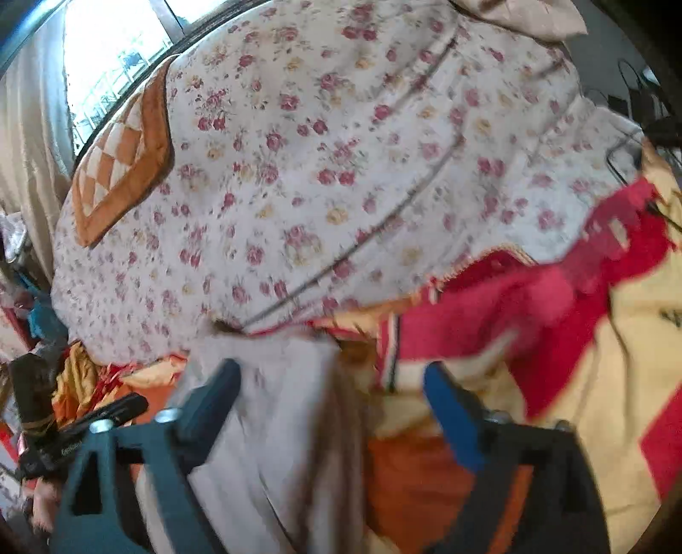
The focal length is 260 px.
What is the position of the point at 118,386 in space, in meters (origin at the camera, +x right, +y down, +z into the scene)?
(-0.496, 0.226, 0.432)

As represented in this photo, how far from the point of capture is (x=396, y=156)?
279 mm

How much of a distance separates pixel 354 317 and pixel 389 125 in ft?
0.821

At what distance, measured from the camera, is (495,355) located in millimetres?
178

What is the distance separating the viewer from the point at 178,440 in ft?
0.208

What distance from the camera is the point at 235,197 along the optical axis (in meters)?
0.358

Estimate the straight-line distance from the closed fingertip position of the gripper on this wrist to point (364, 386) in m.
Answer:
0.120

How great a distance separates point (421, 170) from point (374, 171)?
58mm

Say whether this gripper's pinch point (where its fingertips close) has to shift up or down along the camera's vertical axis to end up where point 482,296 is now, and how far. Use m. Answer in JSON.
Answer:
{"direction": "up", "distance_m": 0.030}

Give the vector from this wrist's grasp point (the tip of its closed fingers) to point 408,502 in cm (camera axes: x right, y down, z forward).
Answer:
(5.4, 11.1, 0.1)

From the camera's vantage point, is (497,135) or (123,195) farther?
(123,195)

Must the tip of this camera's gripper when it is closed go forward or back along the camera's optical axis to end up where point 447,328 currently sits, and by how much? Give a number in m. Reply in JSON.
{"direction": "forward", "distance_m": 0.092}

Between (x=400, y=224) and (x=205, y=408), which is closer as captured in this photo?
(x=205, y=408)

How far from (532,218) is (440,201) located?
11.0 centimetres

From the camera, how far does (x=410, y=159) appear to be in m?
0.272

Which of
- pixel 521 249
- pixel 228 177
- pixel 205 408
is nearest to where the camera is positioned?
pixel 205 408

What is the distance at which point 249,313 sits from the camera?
35.6cm

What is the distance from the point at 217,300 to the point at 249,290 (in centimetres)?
6.3

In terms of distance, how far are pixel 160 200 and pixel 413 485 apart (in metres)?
0.526

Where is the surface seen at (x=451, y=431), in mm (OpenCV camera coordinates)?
(44, 51, 77)

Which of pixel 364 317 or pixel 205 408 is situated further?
pixel 364 317

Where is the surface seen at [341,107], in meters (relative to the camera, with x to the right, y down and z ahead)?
(0.016, -0.250, 0.293)

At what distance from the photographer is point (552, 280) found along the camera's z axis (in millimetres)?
145

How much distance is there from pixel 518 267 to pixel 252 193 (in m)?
0.344

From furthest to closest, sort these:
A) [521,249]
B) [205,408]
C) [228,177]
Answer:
[228,177]
[521,249]
[205,408]

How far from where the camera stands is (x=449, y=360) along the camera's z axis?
0.207 metres

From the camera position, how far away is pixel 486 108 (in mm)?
226
